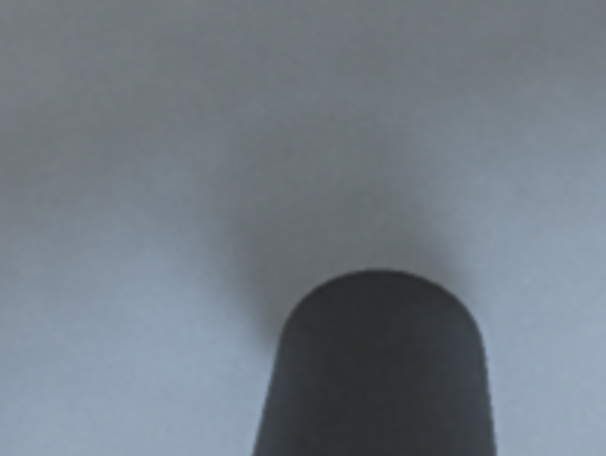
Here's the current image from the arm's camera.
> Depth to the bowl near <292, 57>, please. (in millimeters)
That's 98 mm.
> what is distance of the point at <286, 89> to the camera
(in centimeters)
It's roughly 10.2 cm from the lens.
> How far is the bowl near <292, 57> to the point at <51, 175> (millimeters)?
About 28 mm apart.
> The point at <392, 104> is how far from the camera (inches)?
Maybe 4.2 in.
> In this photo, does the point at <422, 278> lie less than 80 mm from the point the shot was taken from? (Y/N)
N
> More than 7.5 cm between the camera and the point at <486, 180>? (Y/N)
Y
